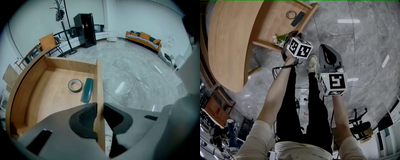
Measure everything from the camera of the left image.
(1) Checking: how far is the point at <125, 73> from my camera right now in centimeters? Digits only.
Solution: 58
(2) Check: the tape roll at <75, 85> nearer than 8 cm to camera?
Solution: no
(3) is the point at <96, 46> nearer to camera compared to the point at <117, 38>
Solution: yes
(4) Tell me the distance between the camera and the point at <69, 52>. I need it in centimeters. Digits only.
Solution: 121
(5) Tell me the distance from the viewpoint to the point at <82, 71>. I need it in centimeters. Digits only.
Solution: 21
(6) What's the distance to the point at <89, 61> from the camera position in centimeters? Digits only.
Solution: 80
